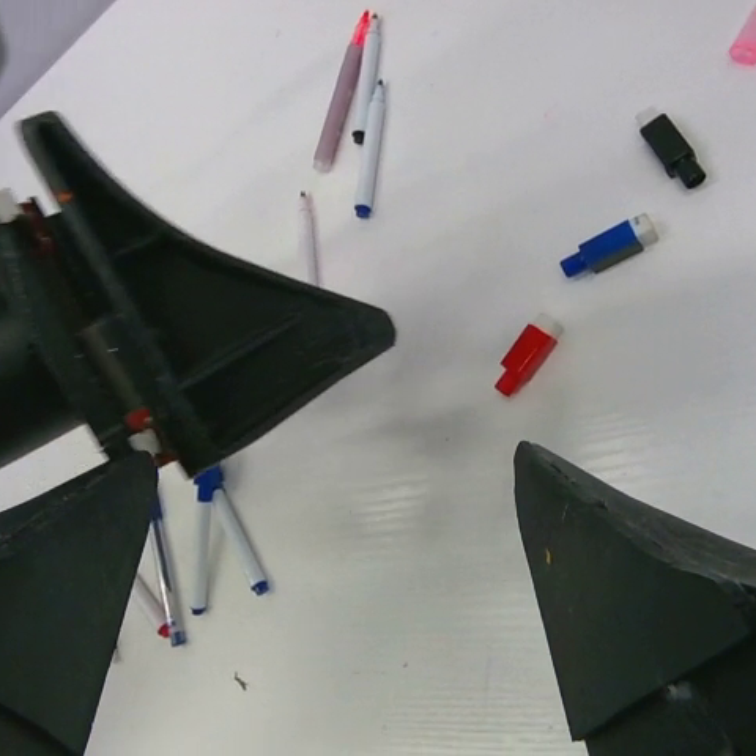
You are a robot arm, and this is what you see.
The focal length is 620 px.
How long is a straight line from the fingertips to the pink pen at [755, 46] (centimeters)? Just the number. 25.4
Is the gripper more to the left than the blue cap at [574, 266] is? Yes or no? Yes
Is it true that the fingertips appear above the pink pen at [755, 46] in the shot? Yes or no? No
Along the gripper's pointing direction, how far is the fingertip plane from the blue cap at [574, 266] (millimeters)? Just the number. 135
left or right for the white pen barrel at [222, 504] left
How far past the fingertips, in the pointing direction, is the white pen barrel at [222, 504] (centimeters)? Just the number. 10.8
